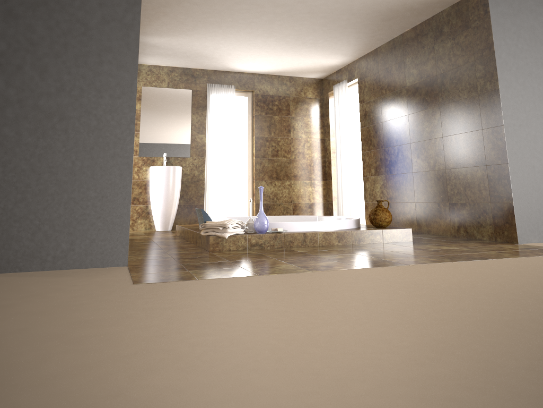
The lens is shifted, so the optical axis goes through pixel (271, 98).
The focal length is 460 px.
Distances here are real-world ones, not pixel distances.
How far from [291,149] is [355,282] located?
537 cm

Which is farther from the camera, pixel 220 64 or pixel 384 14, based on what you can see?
pixel 220 64

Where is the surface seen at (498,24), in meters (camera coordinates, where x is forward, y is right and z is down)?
(4.58, 2.27, -0.73)

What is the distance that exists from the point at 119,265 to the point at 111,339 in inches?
66.6

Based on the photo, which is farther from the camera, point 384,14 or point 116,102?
point 384,14

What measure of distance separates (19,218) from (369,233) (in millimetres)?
2938

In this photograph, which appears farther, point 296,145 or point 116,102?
point 296,145

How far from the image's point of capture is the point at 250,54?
676cm

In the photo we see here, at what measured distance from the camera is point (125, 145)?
316 centimetres

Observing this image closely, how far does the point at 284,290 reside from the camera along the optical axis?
2.15 m

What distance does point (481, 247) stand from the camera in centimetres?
386

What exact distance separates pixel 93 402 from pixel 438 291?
1589 millimetres

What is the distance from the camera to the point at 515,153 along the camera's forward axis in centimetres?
430

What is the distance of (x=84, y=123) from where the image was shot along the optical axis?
3.10 meters

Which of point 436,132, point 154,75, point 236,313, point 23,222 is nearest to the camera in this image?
point 236,313

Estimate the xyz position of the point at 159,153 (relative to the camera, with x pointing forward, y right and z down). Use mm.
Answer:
(6941, -1699, 838)

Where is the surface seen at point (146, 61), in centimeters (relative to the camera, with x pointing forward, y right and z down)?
(703, -192, -56)

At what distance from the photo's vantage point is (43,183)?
2.95 metres

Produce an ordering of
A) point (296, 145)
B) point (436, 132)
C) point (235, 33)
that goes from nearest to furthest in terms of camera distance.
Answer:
point (436, 132) < point (235, 33) < point (296, 145)

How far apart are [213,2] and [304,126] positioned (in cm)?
346

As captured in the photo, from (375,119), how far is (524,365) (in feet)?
17.6

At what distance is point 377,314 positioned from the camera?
1.68 metres

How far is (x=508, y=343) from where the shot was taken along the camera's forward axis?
133 cm
